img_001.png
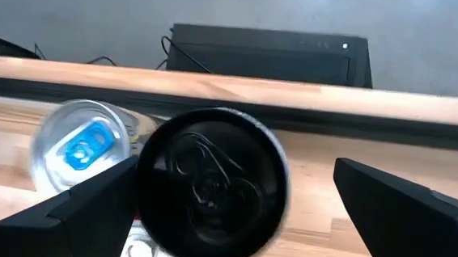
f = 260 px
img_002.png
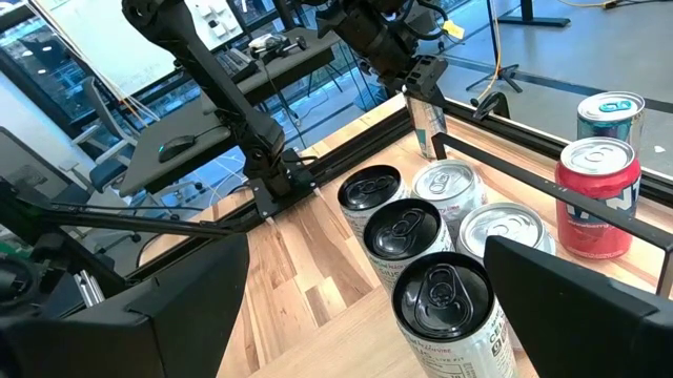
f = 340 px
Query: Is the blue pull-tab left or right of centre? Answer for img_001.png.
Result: left
